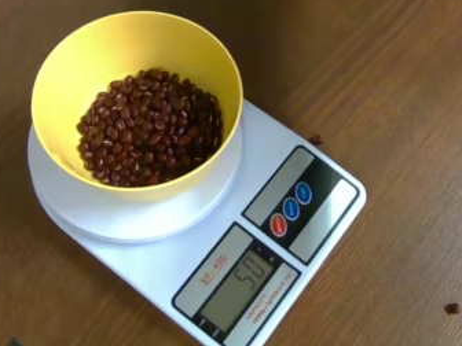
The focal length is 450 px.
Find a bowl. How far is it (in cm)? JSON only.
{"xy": [131, 41], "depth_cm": 28.7}
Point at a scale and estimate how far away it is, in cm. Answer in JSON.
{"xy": [220, 249], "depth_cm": 29.1}
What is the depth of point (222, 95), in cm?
28.1
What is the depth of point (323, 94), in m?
0.356
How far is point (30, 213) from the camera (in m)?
0.319
